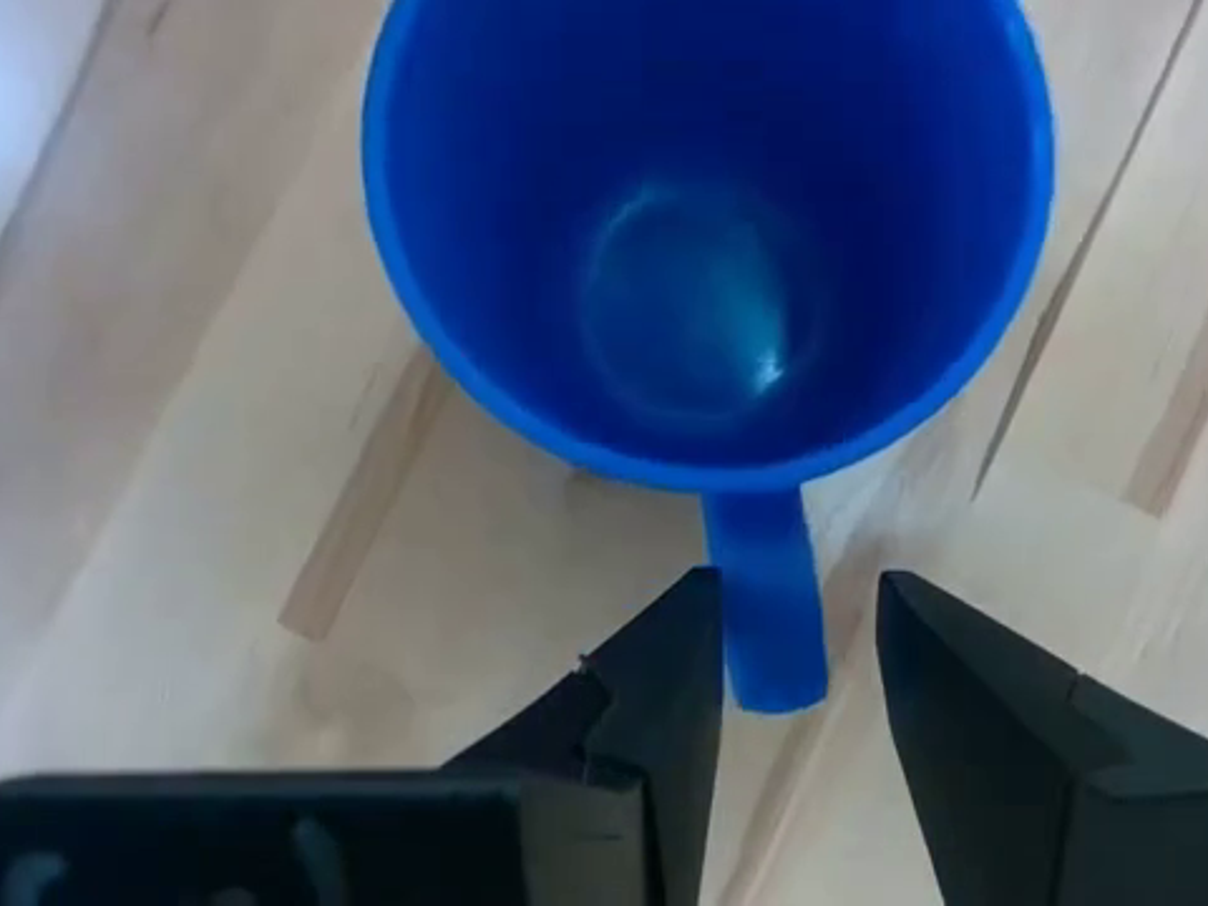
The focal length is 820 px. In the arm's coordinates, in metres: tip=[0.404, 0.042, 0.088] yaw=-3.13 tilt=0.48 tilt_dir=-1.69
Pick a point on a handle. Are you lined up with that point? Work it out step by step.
Handle: pixel (758, 539)
Going straight down, the gripper lands at: (801, 601)
Error right in the picture ~ -0.006 m
Error up in the picture ~ 0.009 m
Picture right, in the arm's axes = (cos(yaw), sin(yaw)) = (cos(-3.13), sin(-3.13)) = (-1.000, -0.012)
Picture up, in the arm's axes = (-sin(yaw), cos(yaw)) = (0.012, -1.000)
Move = error right * picture right + error up * picture up = -0.006 * (-1.000, -0.012) + 0.009 * (0.012, -1.000) = (0.006, -0.009) m
New position = tip + move = (0.404, 0.042) + (0.006, -0.009) = (0.410, 0.033) m
Length of the move = sqrt(0.006**2 + (-0.009)**2) = 0.011 m
Lined up (within 0.02 m)? 0.011 < 0.02, so yes
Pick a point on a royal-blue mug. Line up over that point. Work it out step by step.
Royal-blue mug: pixel (708, 192)
Going straight down, the gripper lands at: (801, 601)
Error right in the picture ~ -0.010 m
Error up in the picture ~ 0.088 m
Picture right, in the arm's axes = (cos(yaw), sin(yaw)) = (cos(-3.13), sin(-3.13)) = (-1.000, -0.012)
Picture up, in the arm's axes = (-sin(yaw), cos(yaw)) = (0.012, -1.000)
Move = error right * picture right + error up * picture up = -0.010 * (-1.000, -0.012) + 0.088 * (0.012, -1.000) = (0.011, -0.088) m
New position = tip + move = (0.404, 0.042) + (0.011, -0.088) = (0.415, -0.046) m
Length of the move = sqrt(0.011**2 + (-0.088)**2) = 0.089 m
Lined up already (within 0.02 m)? 0.089 >= 0.02, so no
